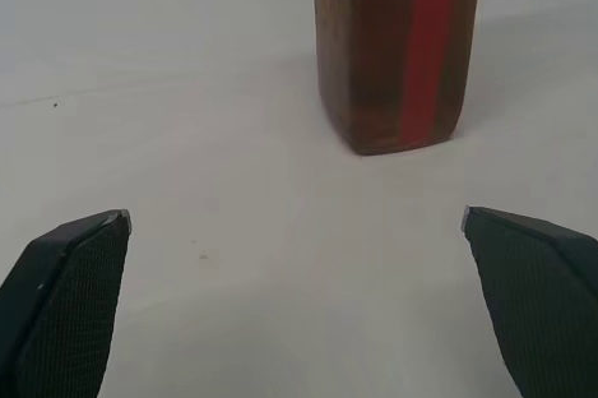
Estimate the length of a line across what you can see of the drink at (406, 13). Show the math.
Real span: about 6.1 cm
Endpoints: (315, 13), (474, 13)
Span in pixels = 474 - 315 = 159 px
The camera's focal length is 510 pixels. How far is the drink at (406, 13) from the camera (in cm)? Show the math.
Distance = focal length * real span / span in pixels = 510 * 6.1 / 159 = 19.6 cm
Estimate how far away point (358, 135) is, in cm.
20.1
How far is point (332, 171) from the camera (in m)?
0.213
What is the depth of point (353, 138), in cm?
20.3
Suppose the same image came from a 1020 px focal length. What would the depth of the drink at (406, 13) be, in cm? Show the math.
Distance = focal length * real span / span in pixels = 1020 * 6.1 / 159 = 39.1 cm
